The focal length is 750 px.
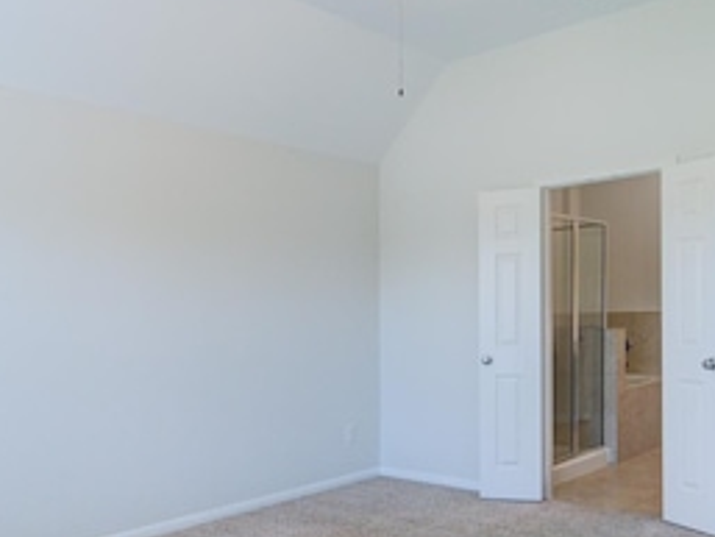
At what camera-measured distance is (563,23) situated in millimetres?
4663

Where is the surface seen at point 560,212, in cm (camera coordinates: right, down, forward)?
(163, -43, 589)

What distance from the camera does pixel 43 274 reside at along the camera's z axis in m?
3.94

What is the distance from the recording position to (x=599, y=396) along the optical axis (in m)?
6.01

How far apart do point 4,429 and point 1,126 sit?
1487 millimetres

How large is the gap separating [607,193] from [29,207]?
5441 millimetres

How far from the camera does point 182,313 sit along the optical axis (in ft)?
14.9

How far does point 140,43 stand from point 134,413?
199 cm

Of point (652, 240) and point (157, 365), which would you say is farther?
point (652, 240)

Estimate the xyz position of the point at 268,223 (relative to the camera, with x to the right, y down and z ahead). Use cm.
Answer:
(-57, -28, 505)

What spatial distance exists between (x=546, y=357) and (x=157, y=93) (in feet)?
9.40

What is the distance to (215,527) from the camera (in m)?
4.38

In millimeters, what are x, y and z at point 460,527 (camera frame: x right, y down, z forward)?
(607, 1510, 4205)

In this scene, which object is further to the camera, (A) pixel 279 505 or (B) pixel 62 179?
(A) pixel 279 505

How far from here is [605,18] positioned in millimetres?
4526

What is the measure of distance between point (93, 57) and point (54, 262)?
107cm

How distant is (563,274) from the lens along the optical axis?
5888 millimetres

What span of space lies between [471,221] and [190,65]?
2.15 metres

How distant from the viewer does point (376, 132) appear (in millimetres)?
5569

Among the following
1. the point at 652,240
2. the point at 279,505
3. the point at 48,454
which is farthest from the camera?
the point at 652,240

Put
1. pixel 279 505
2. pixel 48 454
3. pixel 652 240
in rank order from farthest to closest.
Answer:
pixel 652 240 > pixel 279 505 > pixel 48 454

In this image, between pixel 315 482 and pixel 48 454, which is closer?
pixel 48 454

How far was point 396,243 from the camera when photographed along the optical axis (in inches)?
225
